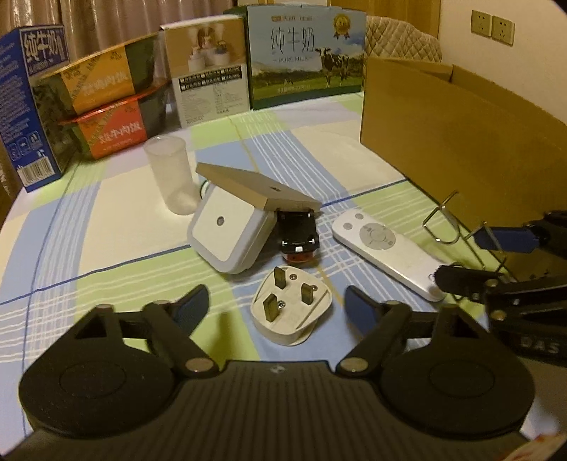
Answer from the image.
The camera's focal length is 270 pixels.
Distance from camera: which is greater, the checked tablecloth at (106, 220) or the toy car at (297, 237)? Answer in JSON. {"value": "checked tablecloth"}
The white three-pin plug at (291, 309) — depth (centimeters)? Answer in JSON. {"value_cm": 16.2}
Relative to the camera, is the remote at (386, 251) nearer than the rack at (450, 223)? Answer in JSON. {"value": true}
